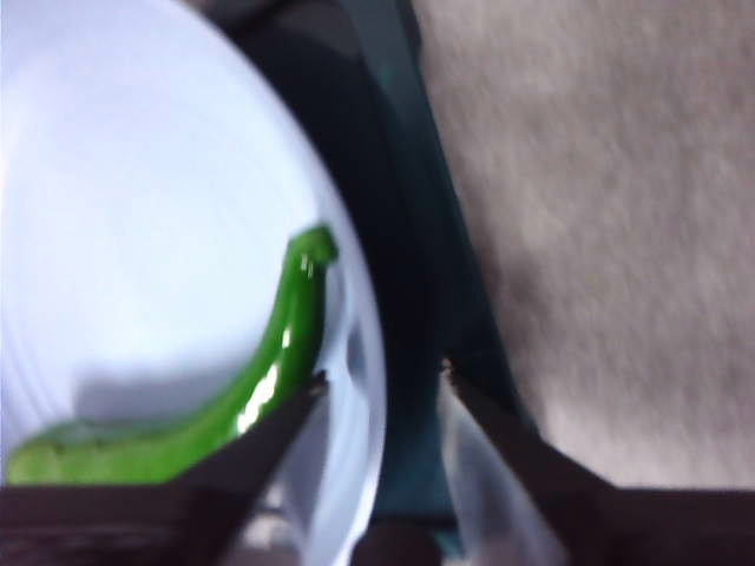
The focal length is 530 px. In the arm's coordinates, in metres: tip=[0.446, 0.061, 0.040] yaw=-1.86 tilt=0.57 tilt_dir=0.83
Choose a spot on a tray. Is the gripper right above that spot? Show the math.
Tray: at (401, 236)
Where the gripper would land: (396, 405)
Gap right in the picture: about -0.007 m
Gap up in the picture: about 0.039 m
Picture right, in the arm's axes = (cos(yaw), sin(yaw)) = (cos(-1.86), sin(-1.86)) = (-0.285, -0.958)
Picture up, in the arm's axes = (-sin(yaw), cos(yaw)) = (0.958, -0.285)
Move = gap right * picture right + gap up * picture up = -0.007 * (-0.285, -0.958) + 0.039 * (0.958, -0.285) = (0.039, -0.004) m
New position = tip + move = (0.446, 0.061) + (0.039, -0.004) = (0.485, 0.057) m
Distance to move = sqrt(0.039^2 + (-0.004)^2) = 0.039 m
Lined up (within 0.02 m)? 0.039 >= 0.02, so no
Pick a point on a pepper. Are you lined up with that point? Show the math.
Pepper: at (178, 438)
Where the gripper would land: (396, 405)
Gap right in the picture: about -0.060 m
Gap up in the picture: about -0.018 m
Picture right, in the arm's axes = (cos(yaw), sin(yaw)) = (cos(-1.86), sin(-1.86)) = (-0.285, -0.958)
Picture up, in the arm's axes = (-sin(yaw), cos(yaw)) = (0.958, -0.285)
Move = gap right * picture right + gap up * picture up = -0.060 * (-0.285, -0.958) + (-0.018) * (0.958, -0.285) = (0.000, 0.063) m
New position = tip + move = (0.446, 0.061) + (0.000, 0.063) = (0.446, 0.124) m
Distance to move = sqrt(0.000^2 + 0.063^2) = 0.063 m
Lined up (within 0.02 m)? 0.063 >= 0.02, so no
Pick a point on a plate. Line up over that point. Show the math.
Plate: at (119, 177)
Where the gripper would land: (396, 405)
Gap right in the picture: about -0.102 m
Gap up in the picture: about 0.054 m
Picture right, in the arm's axes = (cos(yaw), sin(yaw)) = (cos(-1.86), sin(-1.86)) = (-0.285, -0.958)
Picture up, in the arm's axes = (-sin(yaw), cos(yaw)) = (0.958, -0.285)
Move = gap right * picture right + gap up * picture up = -0.102 * (-0.285, -0.958) + 0.054 * (0.958, -0.285) = (0.081, 0.082) m
New position = tip + move = (0.446, 0.061) + (0.081, 0.082) = (0.527, 0.143) m
Distance to move = sqrt(0.081^2 + 0.082^2) = 0.115 m
Lined up before moving (within 0.02 m)? 0.115 >= 0.02, so no
